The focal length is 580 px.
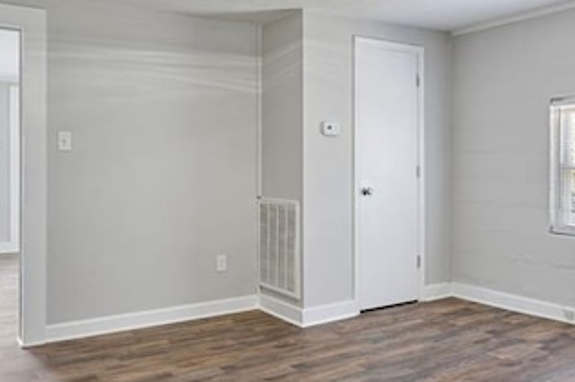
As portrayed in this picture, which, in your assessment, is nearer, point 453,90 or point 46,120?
point 46,120

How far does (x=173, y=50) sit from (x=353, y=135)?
5.12 feet

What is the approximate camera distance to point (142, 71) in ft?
14.4

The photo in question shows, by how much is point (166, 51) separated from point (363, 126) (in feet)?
5.44

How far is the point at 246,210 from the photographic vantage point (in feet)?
16.0

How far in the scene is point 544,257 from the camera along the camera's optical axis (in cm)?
453

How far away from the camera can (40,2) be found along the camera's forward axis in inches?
157

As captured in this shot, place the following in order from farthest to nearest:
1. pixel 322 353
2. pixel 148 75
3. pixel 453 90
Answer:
pixel 453 90, pixel 148 75, pixel 322 353

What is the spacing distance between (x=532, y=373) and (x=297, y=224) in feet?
6.23

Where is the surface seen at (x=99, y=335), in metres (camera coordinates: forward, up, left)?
(4.21, -1.02, 1.33)

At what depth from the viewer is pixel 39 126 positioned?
13.1 feet

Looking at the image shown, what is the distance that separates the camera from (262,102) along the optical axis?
4.87 metres

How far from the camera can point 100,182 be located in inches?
168

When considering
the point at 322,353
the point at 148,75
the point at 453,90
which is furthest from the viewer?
the point at 453,90

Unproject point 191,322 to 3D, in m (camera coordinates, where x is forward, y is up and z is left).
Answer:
(4.51, -1.00, 0.72)

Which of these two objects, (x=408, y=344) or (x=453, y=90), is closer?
(x=408, y=344)

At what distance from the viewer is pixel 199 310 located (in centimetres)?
464

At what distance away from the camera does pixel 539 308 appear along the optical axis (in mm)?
4563

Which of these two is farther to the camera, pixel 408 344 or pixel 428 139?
pixel 428 139

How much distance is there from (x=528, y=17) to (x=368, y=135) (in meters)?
1.57

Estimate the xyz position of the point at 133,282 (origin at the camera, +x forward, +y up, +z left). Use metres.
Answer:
(4.40, -0.68, 1.14)

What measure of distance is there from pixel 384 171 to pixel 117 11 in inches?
95.9

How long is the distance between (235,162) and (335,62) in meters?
1.15
